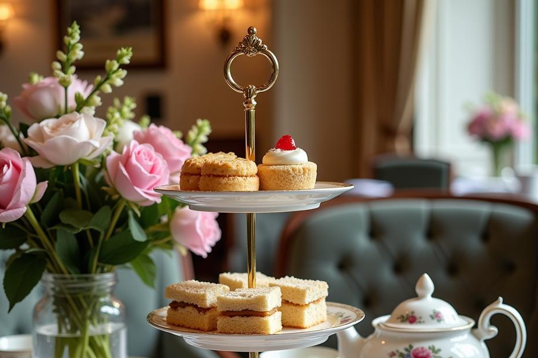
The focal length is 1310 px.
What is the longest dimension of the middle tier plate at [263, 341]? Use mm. 193
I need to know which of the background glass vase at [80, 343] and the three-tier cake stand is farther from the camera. background glass vase
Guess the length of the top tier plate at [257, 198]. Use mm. 172
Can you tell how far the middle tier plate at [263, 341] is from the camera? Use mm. 1160
